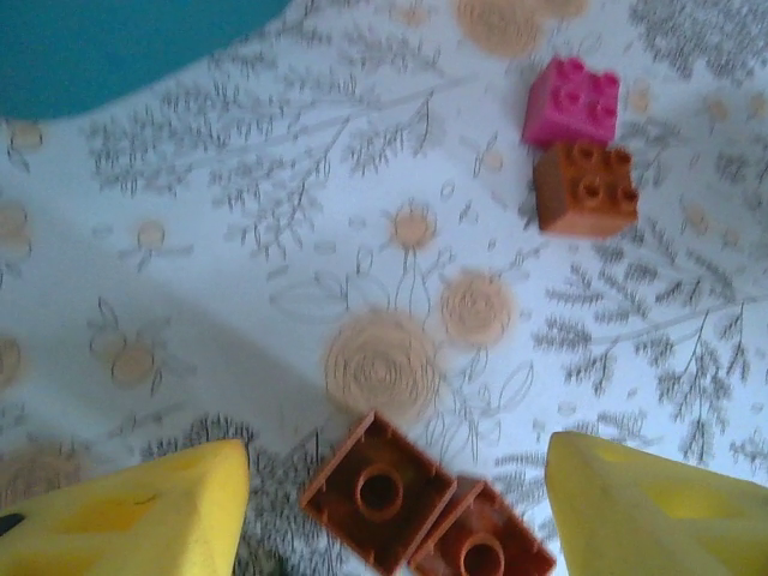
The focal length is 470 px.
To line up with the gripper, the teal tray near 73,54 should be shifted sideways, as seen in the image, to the right.
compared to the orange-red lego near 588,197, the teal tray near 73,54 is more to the left in this shot.
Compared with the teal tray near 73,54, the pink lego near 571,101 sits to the right in the photo.
